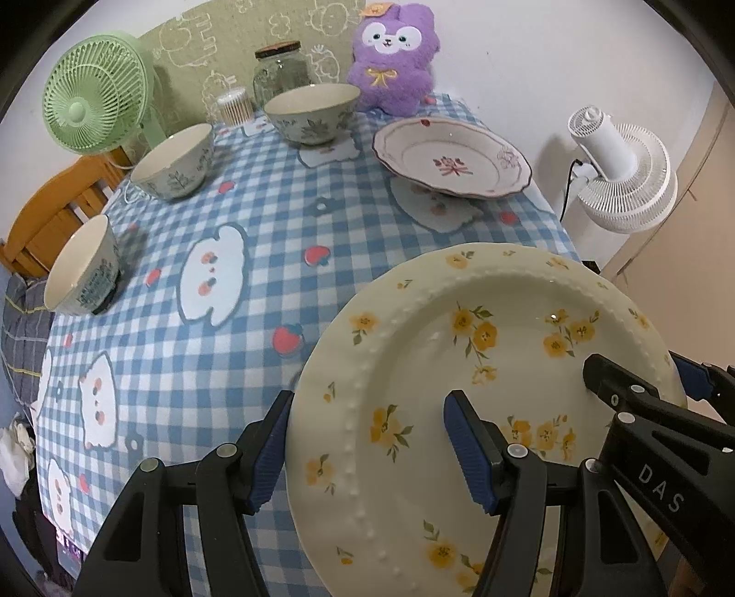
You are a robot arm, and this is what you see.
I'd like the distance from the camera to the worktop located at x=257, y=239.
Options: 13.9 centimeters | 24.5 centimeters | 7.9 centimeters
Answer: 24.5 centimeters
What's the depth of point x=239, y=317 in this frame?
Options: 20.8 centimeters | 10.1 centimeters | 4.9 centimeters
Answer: 20.8 centimeters
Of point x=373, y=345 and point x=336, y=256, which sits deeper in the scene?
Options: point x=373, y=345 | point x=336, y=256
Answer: point x=336, y=256
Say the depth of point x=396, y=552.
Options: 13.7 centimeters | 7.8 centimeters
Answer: 7.8 centimeters
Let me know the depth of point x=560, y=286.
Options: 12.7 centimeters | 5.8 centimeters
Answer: 12.7 centimeters
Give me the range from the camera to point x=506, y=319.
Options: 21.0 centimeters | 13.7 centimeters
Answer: 13.7 centimeters
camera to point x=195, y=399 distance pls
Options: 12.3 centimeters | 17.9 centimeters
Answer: 17.9 centimeters
